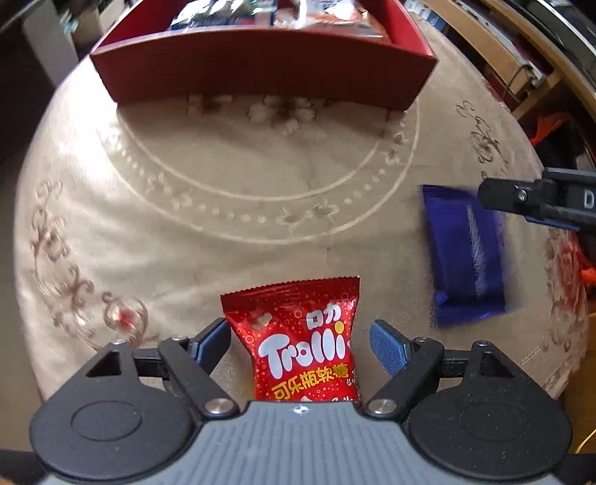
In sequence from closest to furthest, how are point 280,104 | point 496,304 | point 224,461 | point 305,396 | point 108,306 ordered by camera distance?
point 224,461 < point 305,396 < point 108,306 < point 496,304 < point 280,104

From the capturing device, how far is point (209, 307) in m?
0.157

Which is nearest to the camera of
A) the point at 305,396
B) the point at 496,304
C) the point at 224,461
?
the point at 224,461

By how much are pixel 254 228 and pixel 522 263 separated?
232 mm

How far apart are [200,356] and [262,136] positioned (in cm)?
15.8

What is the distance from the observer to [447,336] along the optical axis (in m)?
0.170

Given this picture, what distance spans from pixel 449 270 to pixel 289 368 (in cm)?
12.5

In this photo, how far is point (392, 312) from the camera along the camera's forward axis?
6.67 inches

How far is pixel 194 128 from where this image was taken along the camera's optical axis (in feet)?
0.611

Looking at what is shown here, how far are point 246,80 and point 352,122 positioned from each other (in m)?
0.092

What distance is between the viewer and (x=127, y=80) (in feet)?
0.523

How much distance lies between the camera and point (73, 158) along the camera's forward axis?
0.169 meters

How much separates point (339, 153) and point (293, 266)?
3.66 inches

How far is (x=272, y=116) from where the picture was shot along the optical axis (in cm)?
19.6

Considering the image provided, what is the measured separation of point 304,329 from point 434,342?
0.209 feet

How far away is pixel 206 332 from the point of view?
0.374ft

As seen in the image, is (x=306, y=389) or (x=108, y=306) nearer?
(x=306, y=389)

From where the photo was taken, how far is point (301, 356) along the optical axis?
0.129m

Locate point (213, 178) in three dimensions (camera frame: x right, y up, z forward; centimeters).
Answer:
(-5.9, 5.5, 17.7)

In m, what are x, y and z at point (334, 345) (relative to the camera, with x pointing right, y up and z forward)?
(0.017, -0.043, 0.134)

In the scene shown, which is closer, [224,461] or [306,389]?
[224,461]

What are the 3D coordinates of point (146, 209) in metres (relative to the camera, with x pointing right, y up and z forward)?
(-0.105, 0.034, 0.166)

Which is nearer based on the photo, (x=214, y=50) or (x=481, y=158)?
(x=214, y=50)
